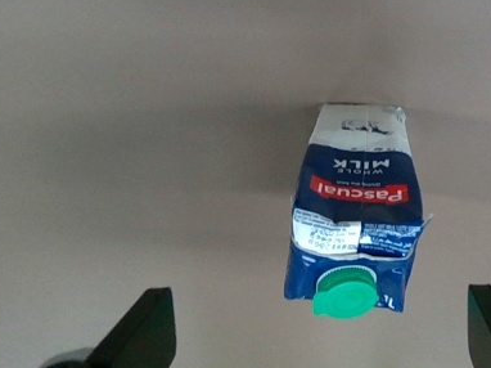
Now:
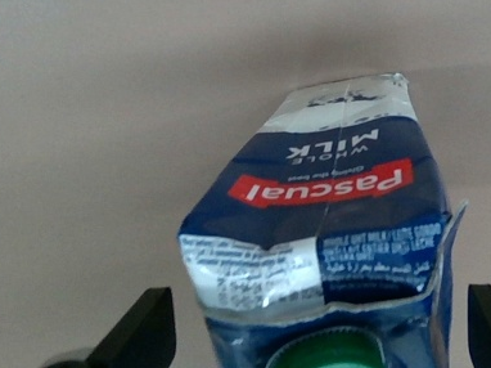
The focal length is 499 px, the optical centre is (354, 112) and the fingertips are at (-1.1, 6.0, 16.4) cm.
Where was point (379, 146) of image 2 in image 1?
[389, 172]
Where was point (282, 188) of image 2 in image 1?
[334, 187]
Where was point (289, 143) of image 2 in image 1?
[333, 155]
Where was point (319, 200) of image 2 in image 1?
[356, 199]
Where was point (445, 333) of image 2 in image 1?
[406, 279]
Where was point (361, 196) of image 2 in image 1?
[379, 202]
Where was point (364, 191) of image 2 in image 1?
[381, 199]
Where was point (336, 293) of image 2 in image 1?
[363, 249]
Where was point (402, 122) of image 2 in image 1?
[403, 157]
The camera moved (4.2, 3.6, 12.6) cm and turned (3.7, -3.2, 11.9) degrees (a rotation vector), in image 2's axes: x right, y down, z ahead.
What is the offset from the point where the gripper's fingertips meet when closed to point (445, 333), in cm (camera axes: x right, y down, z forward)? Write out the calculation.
In image 1: (406, 279)
Lens distortion: small
Corrected for the turn = (406, 279) rotated by (-3.7, 3.2, -11.9) degrees = (474, 299)
Parallax in y = 299 − 333 = -34 px
Pixels from centre = 299 − 112 = 187 px
Depth = (focal length × move down − pixels from centre × move ahead) ÷ parallax = (499 × 3.6 − 187 × 12.6) ÷ (-34) = (1796.4 − 2356.2) ÷ (-34) = -559.8 ÷ (-34) = 16.5 cm
Right of the camera = (x − centre x) × depth ÷ focal length = (445 − 354) × 16.5 ÷ 499 = 3.0 cm
Down from the camera = (y − centre y) × depth ÷ focal length = (333 − 112) × 16.5 ÷ 499 = 7.3 cm
Offset = (right, down, depth) − fingertips = (3.0, 7.3, 16.5) − (-1.1, 6.0, 16.4) = (4.1, 1.3, 0.1) cm
Between the fingers? maybe
